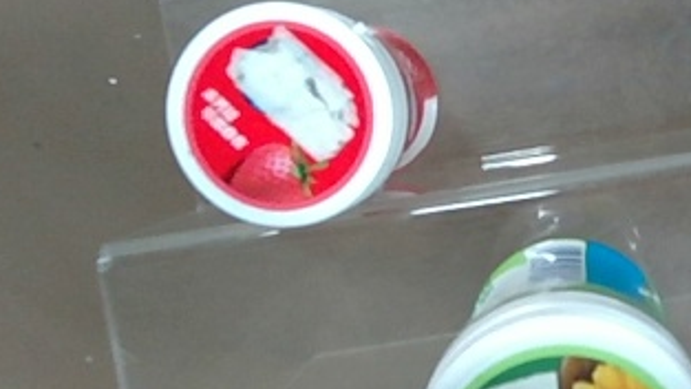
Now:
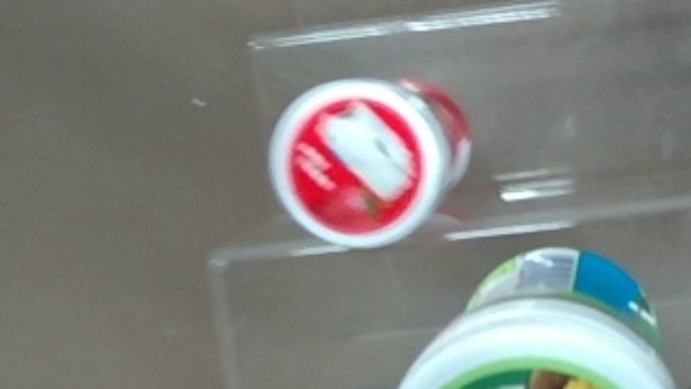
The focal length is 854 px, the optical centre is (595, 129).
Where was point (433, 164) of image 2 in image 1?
[386, 114]
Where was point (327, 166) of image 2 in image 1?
[237, 116]
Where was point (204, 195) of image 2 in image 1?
[121, 190]
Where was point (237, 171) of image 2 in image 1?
[160, 159]
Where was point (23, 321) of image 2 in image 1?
out of view
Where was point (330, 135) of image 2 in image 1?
[241, 74]
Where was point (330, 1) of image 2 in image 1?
out of view
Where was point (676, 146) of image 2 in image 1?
out of view
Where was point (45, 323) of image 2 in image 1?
out of view
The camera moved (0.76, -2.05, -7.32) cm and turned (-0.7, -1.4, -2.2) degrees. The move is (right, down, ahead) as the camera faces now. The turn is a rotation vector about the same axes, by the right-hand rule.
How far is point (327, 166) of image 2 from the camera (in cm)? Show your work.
Match in image 1: (237, 116)
Lens distortion: small
Without the rotation = (237, 116) rotated by (0.7, 1.4, 2.2) degrees = (262, 93)
Parallax in y = 93 - 166 = -73 px
Pixels from centre = 93 - 129 = -36 px
Depth = (focal length · move down - pixels from centre · move ahead) / parallax = (854 · (-2.05) - (-36) · (-7.32)) / (-73) = (-1750.7 - 263.52) / (-73) = -2014.22 / (-73) = 27.6 cm
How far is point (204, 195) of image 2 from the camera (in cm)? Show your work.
Match in image 1: (121, 190)
Lens distortion: small
Without the rotation = (121, 190) rotated by (0.7, 1.4, 2.2) degrees = (146, 161)
Parallax in x = 146 - 204 = -58 px
Pixels from centre = 146 - 595 = -449 px
Depth = (focal length · move right - pixels from centre · move ahead) / parallax = (854 · 0.76 - (-449) · (-7.32)) / (-58) = (649.04 - 3286.68) / (-58) = -2637.64 / (-58) = 45.5 cm
